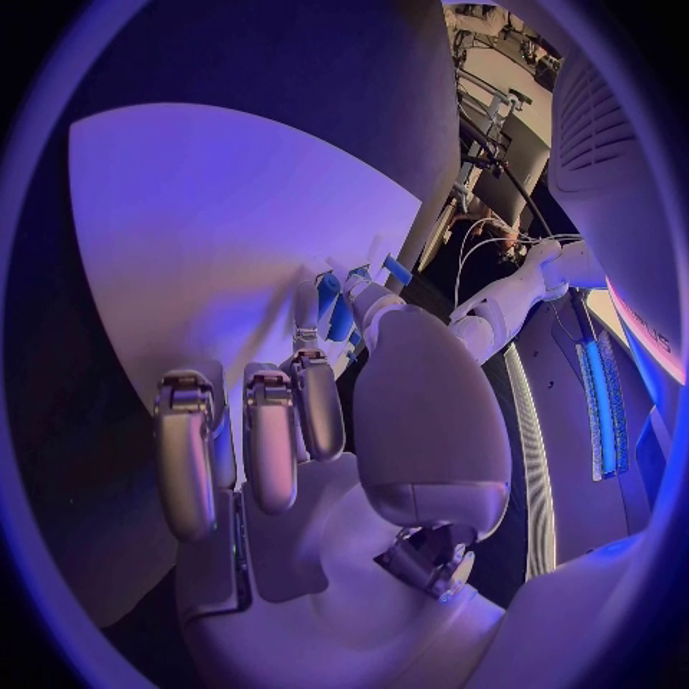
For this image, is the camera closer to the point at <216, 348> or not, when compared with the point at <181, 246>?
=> nope
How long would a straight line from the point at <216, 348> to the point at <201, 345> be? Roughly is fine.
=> 11 mm
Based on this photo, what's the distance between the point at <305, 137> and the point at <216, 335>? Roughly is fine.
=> 93 mm
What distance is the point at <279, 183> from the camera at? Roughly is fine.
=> 78 mm
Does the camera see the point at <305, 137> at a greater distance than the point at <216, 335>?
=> nope
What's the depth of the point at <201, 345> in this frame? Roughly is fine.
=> 86 mm
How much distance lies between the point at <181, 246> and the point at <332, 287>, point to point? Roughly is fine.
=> 103 mm
